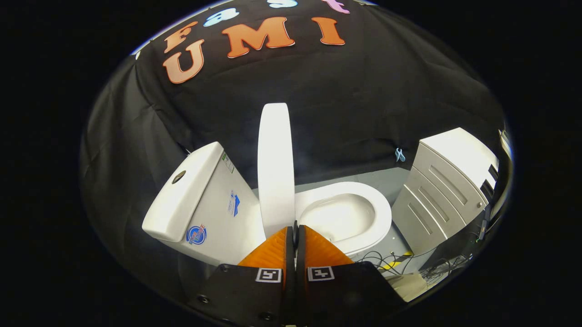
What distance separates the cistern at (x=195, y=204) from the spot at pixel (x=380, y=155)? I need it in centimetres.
~156.0 cm
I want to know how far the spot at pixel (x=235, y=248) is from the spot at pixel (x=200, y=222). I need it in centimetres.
~15.1 cm
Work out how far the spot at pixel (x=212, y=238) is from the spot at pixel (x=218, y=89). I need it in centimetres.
~92.7 cm
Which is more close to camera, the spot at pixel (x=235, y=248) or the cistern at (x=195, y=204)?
The cistern at (x=195, y=204)
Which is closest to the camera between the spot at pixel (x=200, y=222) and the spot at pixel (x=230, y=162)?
The spot at pixel (x=200, y=222)
